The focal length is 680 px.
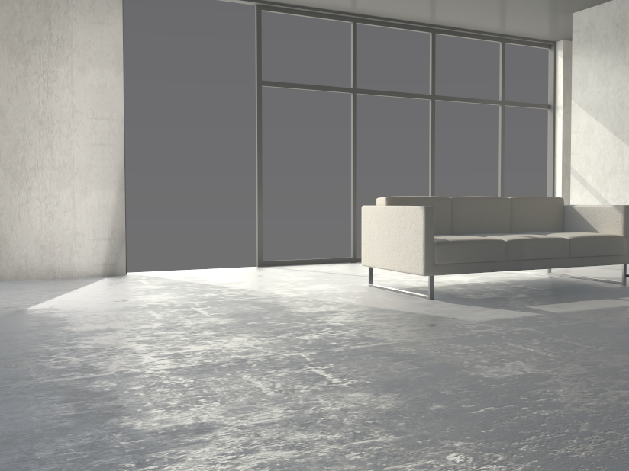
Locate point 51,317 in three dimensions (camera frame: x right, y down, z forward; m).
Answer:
(-1.41, 0.44, 3.65)

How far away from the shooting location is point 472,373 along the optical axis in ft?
7.94

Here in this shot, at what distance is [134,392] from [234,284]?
2.88 meters

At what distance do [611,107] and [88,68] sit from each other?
4693mm

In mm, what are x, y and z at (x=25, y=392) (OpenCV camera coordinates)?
(-930, 508, 2204)

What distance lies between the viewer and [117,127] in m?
5.68

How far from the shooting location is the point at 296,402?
2076 millimetres

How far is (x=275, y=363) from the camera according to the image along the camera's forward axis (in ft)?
8.50

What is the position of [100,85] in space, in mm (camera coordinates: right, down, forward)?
(-1767, -1238, 5612)

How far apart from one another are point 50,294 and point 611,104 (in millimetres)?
5128

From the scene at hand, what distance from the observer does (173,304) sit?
4096 millimetres

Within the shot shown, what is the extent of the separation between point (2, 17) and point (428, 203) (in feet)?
11.7

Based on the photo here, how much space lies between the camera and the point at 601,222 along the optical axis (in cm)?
516

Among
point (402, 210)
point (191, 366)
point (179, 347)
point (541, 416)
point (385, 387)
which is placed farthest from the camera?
point (402, 210)

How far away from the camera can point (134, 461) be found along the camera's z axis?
162cm

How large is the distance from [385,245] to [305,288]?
67cm

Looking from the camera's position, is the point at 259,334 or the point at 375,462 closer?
the point at 375,462

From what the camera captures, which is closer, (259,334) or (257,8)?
(259,334)

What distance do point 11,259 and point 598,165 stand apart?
5291 mm

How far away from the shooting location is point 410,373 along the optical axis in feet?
7.96

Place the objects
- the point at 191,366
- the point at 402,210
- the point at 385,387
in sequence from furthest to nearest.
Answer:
the point at 402,210 > the point at 191,366 > the point at 385,387

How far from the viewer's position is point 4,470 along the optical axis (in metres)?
1.57

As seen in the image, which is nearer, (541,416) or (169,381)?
(541,416)
